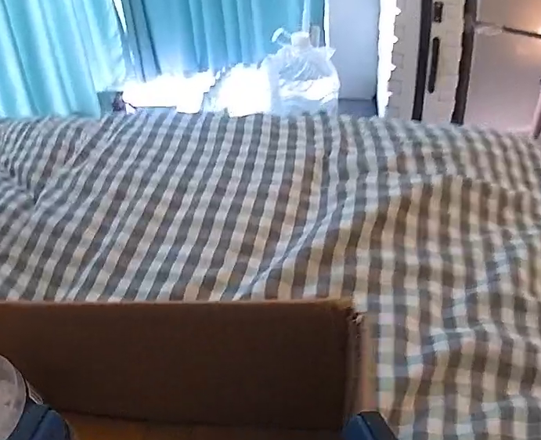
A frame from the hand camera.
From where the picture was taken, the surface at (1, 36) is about 1.23 m away.
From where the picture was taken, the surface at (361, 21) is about 1.97 m away.
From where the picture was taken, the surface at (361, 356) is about 0.18 m away.
